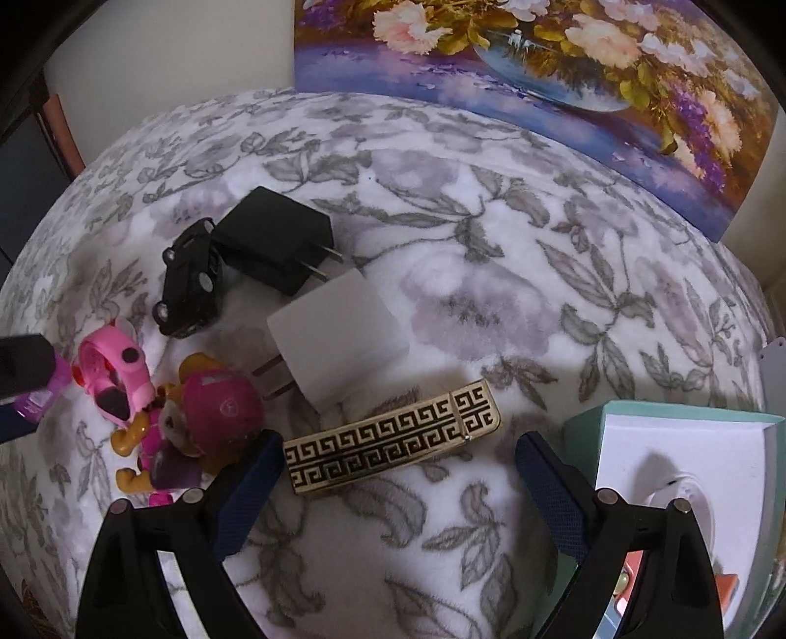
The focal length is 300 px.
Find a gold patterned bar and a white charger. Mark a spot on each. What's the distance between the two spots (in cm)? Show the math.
Gold patterned bar: at (334, 458), depth: about 9.9 cm
White charger: at (334, 335), depth: about 10.5 cm
Difference in the image plane: about 4.3 cm
Depth difference = 10.5 - 9.9 = 0.6 cm
Total distance = sqrt(difference in the image plane^2 + depth difference^2) = sqrt(4.3^2 + 0.6^2) = 4.3 cm
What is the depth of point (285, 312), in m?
0.108
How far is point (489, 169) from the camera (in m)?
0.193
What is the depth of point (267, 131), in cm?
22.1
